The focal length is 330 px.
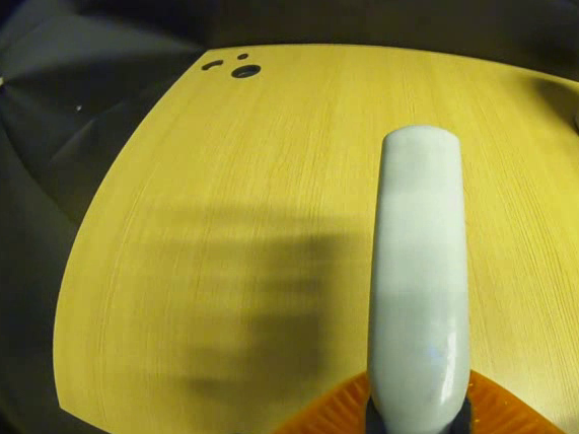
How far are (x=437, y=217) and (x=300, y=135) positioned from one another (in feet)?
1.070

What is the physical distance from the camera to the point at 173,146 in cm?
43.2

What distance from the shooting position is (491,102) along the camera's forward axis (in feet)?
1.386

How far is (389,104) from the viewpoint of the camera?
43.5cm

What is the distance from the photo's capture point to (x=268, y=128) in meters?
0.429

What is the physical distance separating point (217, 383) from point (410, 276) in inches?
9.01

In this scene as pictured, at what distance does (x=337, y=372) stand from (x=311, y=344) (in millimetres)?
34

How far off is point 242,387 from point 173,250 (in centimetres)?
16.7

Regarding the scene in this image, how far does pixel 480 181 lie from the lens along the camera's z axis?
0.333 meters

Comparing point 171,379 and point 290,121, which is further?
point 290,121

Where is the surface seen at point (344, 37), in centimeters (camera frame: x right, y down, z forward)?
(7.2, -39.6, 54.2)

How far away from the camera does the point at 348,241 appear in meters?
0.307

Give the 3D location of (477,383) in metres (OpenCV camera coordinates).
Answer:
(0.066, 0.075, 0.095)

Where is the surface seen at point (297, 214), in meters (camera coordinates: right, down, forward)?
(0.008, -0.003, 0.335)

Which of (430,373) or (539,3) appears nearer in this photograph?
(430,373)

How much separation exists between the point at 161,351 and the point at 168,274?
0.284ft

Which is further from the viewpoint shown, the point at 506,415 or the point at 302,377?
the point at 302,377

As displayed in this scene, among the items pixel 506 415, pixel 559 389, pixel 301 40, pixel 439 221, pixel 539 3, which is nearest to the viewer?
pixel 506 415

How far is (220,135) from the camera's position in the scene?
1.419 feet

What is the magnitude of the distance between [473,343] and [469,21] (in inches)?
23.70

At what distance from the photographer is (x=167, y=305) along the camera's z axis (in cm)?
29.8

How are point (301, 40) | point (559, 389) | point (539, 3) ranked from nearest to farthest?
point (559, 389)
point (539, 3)
point (301, 40)

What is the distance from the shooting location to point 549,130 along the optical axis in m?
0.373
